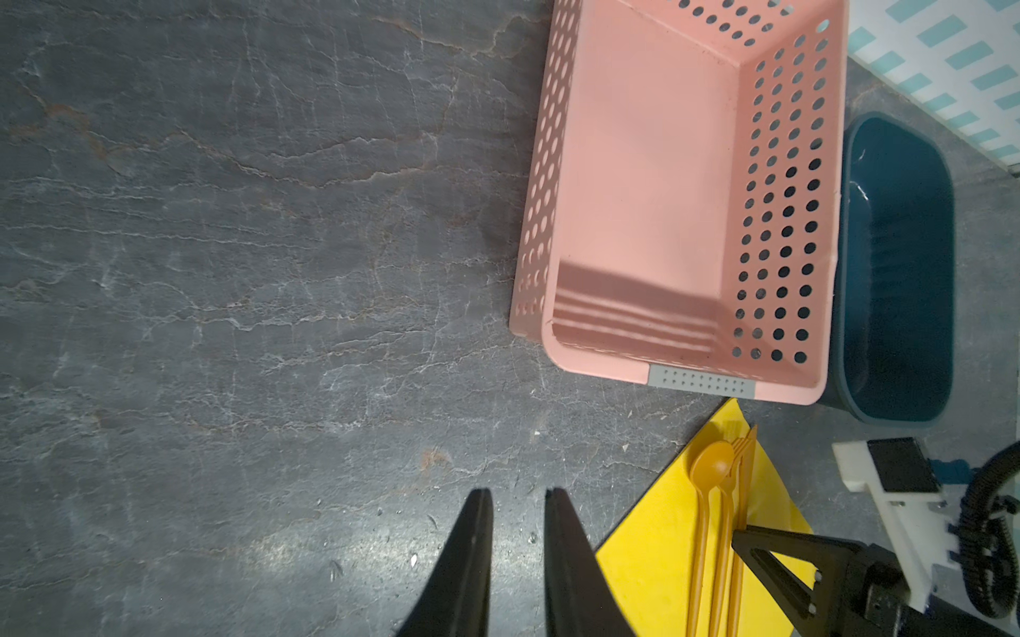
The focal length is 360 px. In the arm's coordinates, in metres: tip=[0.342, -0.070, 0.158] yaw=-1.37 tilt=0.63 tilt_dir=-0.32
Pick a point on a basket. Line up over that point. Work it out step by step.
Basket: pixel (678, 255)
Going straight down, the gripper lands at: (435, 407)
Gap right in the image ≈ 0.199 m
Gap up in the image ≈ 0.107 m
Image right, in the arm's axes = (cos(yaw), sin(yaw)) = (cos(-1.37), sin(-1.37)) = (0.199, -0.980)
Image up, in the arm's axes = (-sin(yaw), cos(yaw)) = (0.980, 0.199)
Move = gap right · image right + gap up · image up = 0.199 · (0.199, -0.980) + 0.107 · (0.980, 0.199) = (0.144, -0.174) m
Target = tip + move = (0.342, -0.070) + (0.144, -0.174) = (0.486, -0.244) m
Length of the move = √(0.144² + (-0.174)²) = 0.226 m
Lined up to begin with (within 0.02 m)? 0.226 ≥ 0.02, so no
